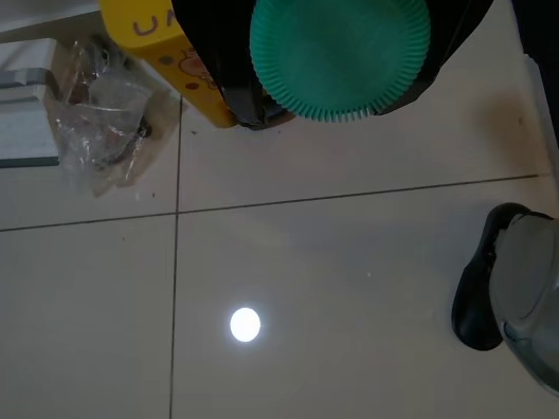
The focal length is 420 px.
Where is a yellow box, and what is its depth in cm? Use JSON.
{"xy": [134, 6], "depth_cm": 42.5}
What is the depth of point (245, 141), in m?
0.638
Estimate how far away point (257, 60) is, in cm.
7.1
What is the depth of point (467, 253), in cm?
53.1
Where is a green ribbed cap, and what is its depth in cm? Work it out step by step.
Position in the image: (340, 24)
Opposite edges: (251, 24), (430, 24)
Apparent size = 430 − 251 = 179 px
Actual size ≈ 2.9 cm
Depth = focal length × actual size / apparent size = 420 × 2.9 / 179 = 6.8 cm
